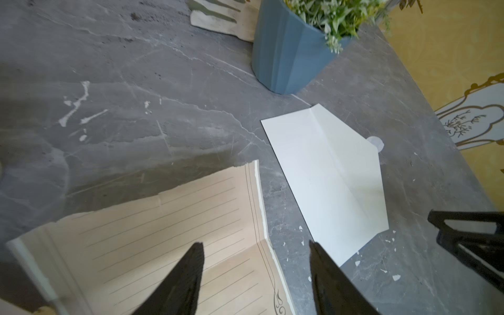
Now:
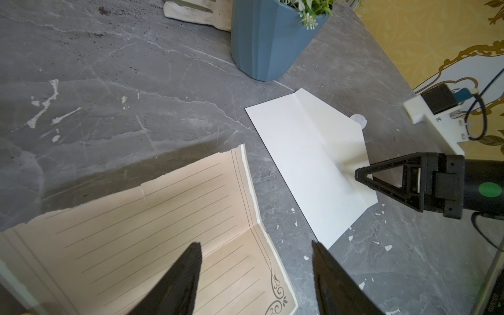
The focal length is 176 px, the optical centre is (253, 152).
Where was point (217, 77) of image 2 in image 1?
[236, 87]
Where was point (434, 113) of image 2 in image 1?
moved
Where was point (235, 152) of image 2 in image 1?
[249, 167]
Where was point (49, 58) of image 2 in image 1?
[83, 60]
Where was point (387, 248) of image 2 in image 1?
[394, 278]
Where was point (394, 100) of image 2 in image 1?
[413, 121]
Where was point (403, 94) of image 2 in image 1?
[424, 115]
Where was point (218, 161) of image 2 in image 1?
[231, 175]
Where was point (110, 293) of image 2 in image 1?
[120, 293]
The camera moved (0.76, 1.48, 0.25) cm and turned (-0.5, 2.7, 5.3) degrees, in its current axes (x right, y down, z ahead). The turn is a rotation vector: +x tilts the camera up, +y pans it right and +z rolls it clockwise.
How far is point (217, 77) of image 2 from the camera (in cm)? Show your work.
In image 1: (236, 87)
Lens distortion: small
Without the rotation = (236, 87) rotated by (0.5, -2.7, -5.3) degrees = (221, 87)
Parallax in y = 87 - 77 = 10 px
Pixels from centre = 87 - 152 = -65 px
Depth = (focal length * move down - pixels from centre * move ahead) / parallax = (176 * 1.48 - (-65) * 0.25) / 10 = (260.48 - (-16.25)) / 10 = 276.73 / 10 = 27.7 cm
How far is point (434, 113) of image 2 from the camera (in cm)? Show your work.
In image 1: it moved, so can't triangulate
Depth by eye ~ 20.5 cm
